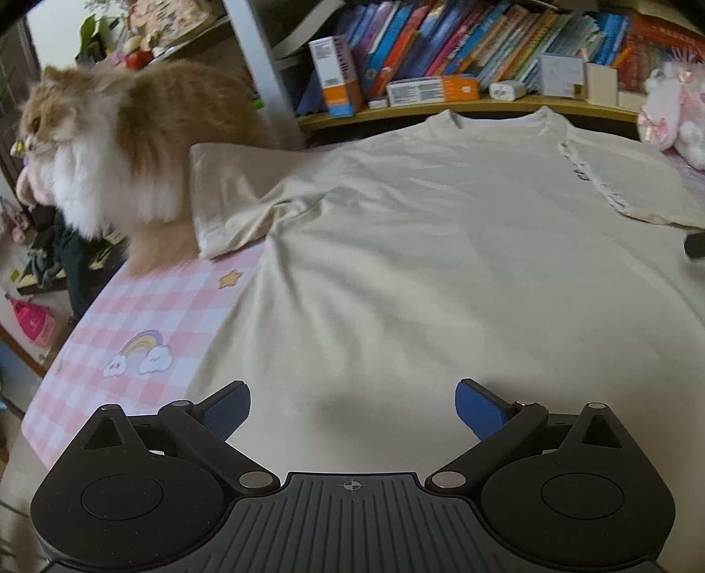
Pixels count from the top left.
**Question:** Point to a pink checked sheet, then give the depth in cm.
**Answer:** x=146, y=308, 30 cm

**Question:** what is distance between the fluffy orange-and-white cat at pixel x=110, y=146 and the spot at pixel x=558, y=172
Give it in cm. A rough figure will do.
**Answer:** 48 cm.

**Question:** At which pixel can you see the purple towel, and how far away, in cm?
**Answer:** There isn't a purple towel in this view.

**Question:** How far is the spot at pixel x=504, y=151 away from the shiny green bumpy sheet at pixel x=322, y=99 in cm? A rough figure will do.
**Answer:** I can't see the shiny green bumpy sheet here.

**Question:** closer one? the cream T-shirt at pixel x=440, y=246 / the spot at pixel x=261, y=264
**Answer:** The cream T-shirt at pixel x=440, y=246.

